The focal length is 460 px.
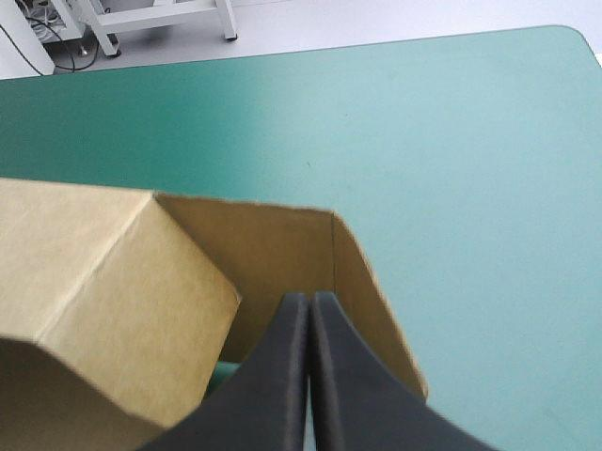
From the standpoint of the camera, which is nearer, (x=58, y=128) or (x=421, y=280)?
(x=421, y=280)

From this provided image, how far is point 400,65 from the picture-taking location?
60.5 centimetres

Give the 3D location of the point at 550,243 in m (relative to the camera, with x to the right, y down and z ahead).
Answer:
(0.228, 0.037, 0.427)

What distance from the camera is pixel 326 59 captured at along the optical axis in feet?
2.052

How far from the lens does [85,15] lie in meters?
1.948

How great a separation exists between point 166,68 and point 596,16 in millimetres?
1989

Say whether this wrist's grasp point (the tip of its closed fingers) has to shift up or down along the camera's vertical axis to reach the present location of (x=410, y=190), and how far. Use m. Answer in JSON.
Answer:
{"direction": "up", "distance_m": 0.046}

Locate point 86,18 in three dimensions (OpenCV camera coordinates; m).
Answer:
(-0.892, -0.774, 1.957)

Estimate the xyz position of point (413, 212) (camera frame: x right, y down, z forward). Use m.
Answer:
(0.112, 0.009, 0.461)

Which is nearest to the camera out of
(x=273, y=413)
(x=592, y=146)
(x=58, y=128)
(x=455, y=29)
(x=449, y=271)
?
(x=273, y=413)

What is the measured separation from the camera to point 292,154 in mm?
523

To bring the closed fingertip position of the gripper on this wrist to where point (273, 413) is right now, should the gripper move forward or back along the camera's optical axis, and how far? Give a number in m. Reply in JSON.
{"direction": "back", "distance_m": 0.054}

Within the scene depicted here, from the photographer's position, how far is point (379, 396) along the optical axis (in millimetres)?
74

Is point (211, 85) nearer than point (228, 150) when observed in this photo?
No

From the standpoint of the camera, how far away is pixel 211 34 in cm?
212.7

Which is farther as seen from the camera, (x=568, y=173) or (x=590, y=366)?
(x=568, y=173)

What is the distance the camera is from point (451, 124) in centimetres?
53.0

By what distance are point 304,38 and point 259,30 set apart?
0.223 meters

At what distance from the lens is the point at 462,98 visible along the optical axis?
556mm

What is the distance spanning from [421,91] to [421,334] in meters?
0.310

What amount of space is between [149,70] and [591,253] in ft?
1.877

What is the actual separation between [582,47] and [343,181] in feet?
1.218

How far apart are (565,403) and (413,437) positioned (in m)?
0.358

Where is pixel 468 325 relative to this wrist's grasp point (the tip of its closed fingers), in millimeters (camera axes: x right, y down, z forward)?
(139, 69, 266)

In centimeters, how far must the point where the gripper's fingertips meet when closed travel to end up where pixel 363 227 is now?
33.7

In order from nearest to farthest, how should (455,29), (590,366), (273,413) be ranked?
1. (273,413)
2. (590,366)
3. (455,29)

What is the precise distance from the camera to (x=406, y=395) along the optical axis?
0.075 m
